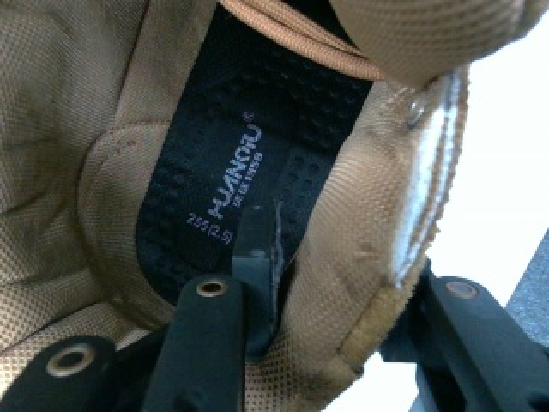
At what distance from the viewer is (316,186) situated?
15.7 centimetres

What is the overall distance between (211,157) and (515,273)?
178 mm

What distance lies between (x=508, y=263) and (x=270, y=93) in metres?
0.16

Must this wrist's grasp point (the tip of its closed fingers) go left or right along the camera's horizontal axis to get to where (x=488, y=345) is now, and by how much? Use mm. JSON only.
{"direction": "right", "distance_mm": 21}

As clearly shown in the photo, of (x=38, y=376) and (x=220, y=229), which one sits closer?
(x=38, y=376)

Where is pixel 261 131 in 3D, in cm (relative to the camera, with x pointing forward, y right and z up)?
(15.9, -0.5, 3.2)

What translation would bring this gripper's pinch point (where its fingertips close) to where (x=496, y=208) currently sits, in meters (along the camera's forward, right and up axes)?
(0.087, 0.110, 0.005)

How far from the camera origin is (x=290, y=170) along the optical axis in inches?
6.24

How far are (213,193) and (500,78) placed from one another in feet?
0.51

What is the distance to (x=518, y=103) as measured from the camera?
188 millimetres

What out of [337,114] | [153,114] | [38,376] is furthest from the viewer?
[153,114]

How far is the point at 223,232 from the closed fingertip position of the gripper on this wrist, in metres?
0.06

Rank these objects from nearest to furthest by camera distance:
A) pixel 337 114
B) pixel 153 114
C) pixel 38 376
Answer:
1. pixel 38 376
2. pixel 337 114
3. pixel 153 114

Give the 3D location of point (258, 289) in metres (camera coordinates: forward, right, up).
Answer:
(0.076, -0.003, -0.017)

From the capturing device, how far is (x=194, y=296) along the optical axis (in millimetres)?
70

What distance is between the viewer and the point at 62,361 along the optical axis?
59 millimetres

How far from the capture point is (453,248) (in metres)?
0.20

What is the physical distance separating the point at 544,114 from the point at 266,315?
0.634 ft

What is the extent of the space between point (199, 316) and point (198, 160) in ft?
0.35

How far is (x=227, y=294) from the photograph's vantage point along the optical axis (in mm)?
70

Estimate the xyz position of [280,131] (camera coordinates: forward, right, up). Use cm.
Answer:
(15.8, 0.3, 3.2)

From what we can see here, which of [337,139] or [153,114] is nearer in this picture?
[337,139]

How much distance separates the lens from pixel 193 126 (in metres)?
0.16

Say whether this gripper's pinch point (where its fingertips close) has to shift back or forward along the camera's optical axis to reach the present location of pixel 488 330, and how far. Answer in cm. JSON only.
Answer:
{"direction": "back", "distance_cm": 5.3}

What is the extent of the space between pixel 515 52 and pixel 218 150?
15.7 cm

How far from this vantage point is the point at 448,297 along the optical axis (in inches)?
2.65

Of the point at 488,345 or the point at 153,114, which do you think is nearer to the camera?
the point at 488,345
